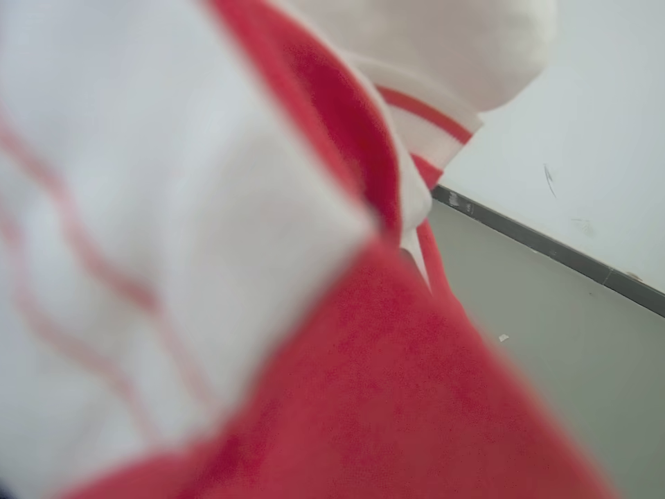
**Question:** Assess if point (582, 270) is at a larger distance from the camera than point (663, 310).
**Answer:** Yes.

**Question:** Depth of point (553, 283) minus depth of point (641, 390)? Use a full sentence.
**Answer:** How much farther point (553, 283) is than point (641, 390) from the camera: 16.3 centimeters.

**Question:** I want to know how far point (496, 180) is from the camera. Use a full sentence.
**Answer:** From the viewpoint of this photo, point (496, 180) is 71.7 centimeters away.

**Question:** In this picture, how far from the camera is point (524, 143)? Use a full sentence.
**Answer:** In camera coordinates, point (524, 143) has a depth of 62.2 centimeters.

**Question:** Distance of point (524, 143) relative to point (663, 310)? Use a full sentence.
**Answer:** Measured point to point, point (663, 310) and point (524, 143) are 38.7 centimeters apart.

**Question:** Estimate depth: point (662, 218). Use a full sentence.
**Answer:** The depth of point (662, 218) is 49.8 centimeters.

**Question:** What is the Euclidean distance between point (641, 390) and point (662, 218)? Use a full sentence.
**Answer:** The segment joining point (641, 390) and point (662, 218) has a length of 27.1 centimeters.

